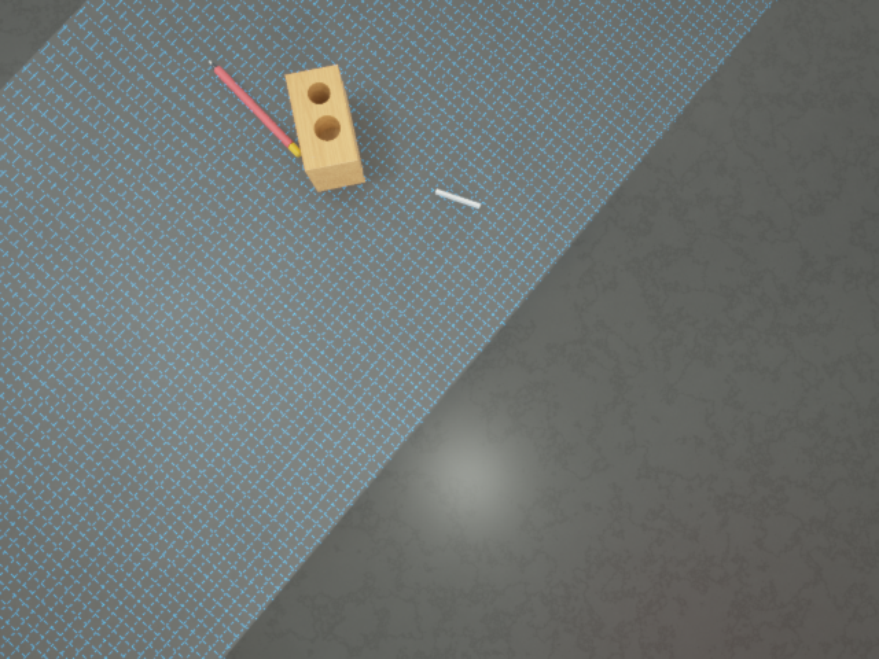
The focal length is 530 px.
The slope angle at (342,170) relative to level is 90°.
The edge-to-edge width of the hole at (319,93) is 2cm.
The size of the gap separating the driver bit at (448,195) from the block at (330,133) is 7cm.
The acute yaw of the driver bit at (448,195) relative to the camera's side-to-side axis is 19°.
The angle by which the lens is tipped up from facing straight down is 4°.
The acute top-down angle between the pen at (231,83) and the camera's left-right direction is 46°.
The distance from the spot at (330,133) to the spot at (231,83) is 12cm.
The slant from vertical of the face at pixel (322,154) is 90°.
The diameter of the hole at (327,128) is 2cm.
